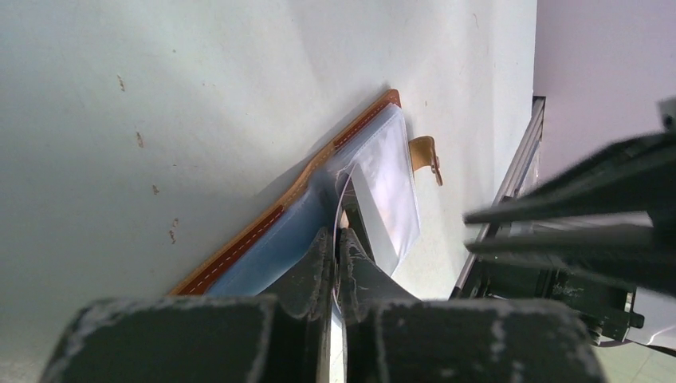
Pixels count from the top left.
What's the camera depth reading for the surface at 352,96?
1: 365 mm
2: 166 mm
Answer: 2: 166 mm
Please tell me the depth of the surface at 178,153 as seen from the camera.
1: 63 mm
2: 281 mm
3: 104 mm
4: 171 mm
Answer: 3: 104 mm
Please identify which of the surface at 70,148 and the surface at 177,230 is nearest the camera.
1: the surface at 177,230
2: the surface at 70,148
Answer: 2: the surface at 70,148
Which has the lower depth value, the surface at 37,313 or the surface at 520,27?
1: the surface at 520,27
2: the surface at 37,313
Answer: 2: the surface at 37,313
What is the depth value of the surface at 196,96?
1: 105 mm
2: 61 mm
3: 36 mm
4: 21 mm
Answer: 1: 105 mm
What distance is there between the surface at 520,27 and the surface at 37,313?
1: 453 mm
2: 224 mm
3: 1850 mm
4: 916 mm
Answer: 1: 453 mm
